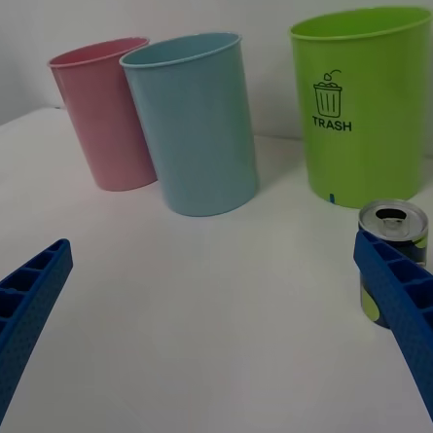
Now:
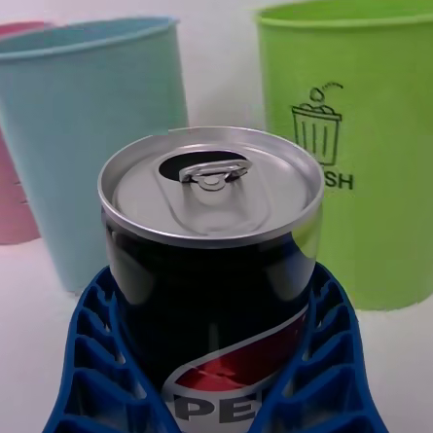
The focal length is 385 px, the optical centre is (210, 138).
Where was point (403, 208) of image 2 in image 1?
[382, 140]
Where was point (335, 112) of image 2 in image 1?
[338, 86]
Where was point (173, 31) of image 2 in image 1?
[239, 45]
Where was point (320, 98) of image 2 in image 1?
[329, 79]
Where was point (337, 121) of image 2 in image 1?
[339, 91]
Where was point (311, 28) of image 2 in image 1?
[322, 41]
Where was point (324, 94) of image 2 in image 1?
[331, 76]
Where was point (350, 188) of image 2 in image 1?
[350, 130]
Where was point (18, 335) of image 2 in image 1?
[153, 233]
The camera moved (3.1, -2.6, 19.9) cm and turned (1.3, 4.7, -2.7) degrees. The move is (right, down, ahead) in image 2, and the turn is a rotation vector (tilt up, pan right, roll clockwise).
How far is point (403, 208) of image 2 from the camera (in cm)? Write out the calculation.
Match in image 1: (382, 140)
Lens distortion: small
Corrected for the turn = (382, 140) rotated by (-1.3, -4.7, 2.7) degrees = (345, 156)
Disparity in x = 345 - 403 = -58 px
Pixels from centre = 345 - 210 = 135 px
Depth = (focal length * move right - pixels from centre * move ahead) / disparity = (385 * 3.1 - 135 * 19.9) / (-58) = (1193.5 - 2686.5) / (-58) = -1493 / (-58) = 25.7 cm
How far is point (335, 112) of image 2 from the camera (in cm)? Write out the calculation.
Match in image 1: (338, 86)
Lens distortion: small
Corrected for the turn = (338, 86) rotated by (-1.3, -4.7, 2.7) degrees = (306, 101)
Disparity in x = 306 - 335 = -29 px
Pixels from centre = 306 - 210 = 96 px
Depth = (focal length * move right - pixels from centre * move ahead) / disparity = (385 * 3.1 - 96 * 19.9) / (-29) = (1193.5 - 1910.4) / (-29) = -716.9 / (-29) = 24.7 cm
